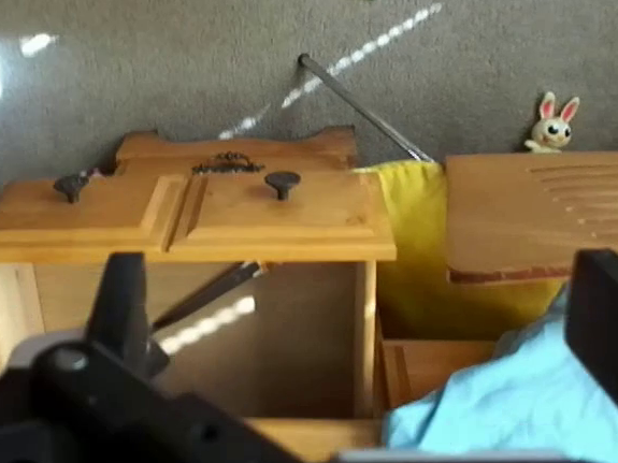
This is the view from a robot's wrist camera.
Relative to the camera, the pulled-out drawer at (124, 219) sits at a depth of 0.681 meters.
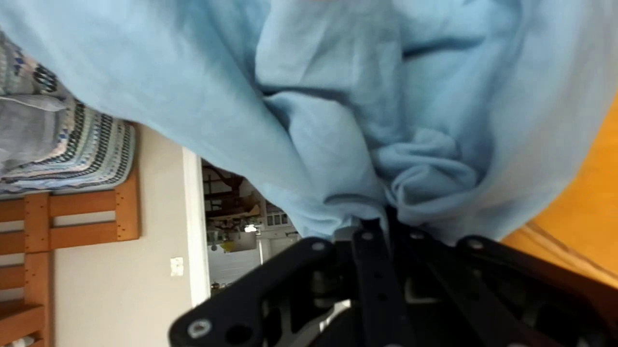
Relative to the camera, the surface at (3, 192) sits at a depth of 2.035 meters.
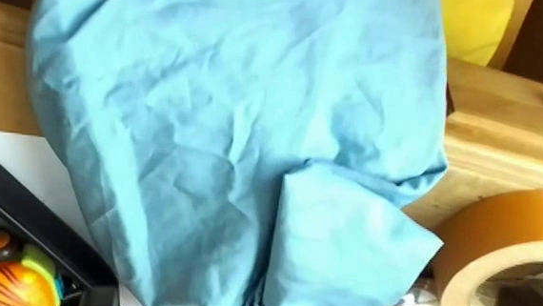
Relative to the camera, the blue cloth at (246, 115) sits at a depth of 0.416 meters.
